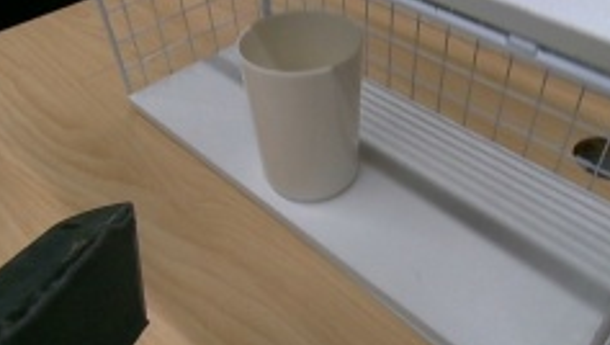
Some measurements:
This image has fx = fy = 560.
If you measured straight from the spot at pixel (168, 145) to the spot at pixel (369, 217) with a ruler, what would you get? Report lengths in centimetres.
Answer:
17.3cm
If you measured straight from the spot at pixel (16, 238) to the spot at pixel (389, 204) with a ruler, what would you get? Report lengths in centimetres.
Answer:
24.6cm
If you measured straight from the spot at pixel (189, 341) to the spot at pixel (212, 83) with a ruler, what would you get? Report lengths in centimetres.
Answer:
23.7cm
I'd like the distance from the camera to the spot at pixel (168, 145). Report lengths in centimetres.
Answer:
43.5cm
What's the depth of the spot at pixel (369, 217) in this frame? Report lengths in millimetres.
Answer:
353mm
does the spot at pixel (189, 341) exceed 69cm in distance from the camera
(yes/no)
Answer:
no
